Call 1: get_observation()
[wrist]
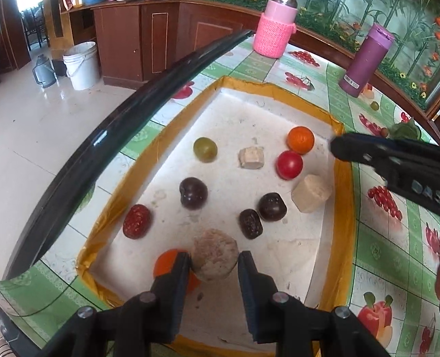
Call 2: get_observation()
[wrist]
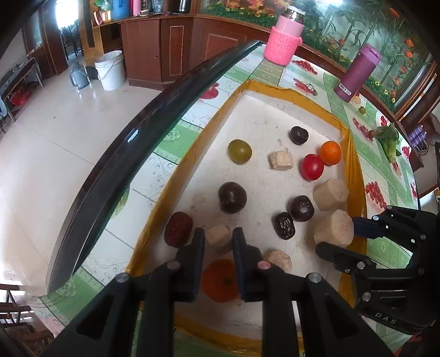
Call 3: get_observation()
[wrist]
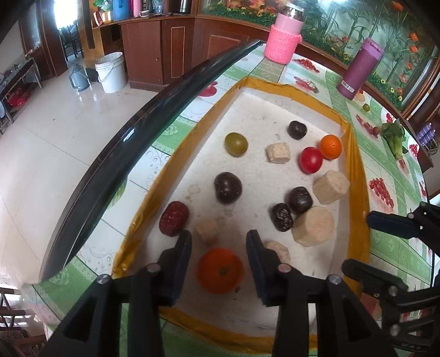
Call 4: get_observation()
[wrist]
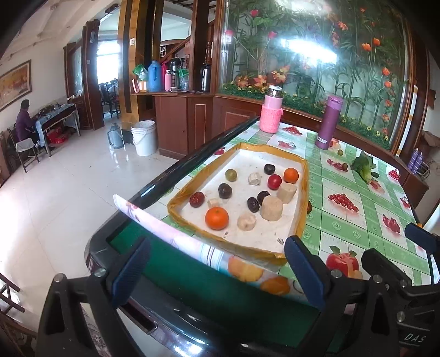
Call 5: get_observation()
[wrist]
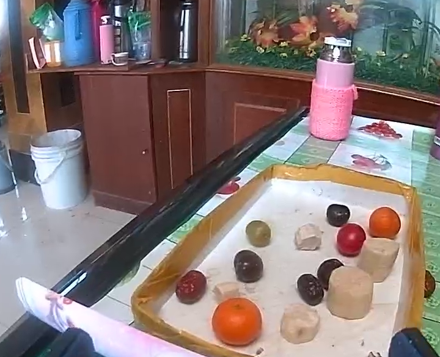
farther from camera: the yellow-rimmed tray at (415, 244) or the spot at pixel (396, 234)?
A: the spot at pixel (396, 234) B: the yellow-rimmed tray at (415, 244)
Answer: A
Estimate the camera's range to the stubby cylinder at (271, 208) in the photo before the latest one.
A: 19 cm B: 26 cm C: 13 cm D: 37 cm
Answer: B
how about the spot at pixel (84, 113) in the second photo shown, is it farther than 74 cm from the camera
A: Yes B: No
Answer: A
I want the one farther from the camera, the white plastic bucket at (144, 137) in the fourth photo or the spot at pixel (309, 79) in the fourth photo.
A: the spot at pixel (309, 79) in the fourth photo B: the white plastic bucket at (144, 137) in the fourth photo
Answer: B
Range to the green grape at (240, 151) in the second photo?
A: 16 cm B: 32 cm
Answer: A
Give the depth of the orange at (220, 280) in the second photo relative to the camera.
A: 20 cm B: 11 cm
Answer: B
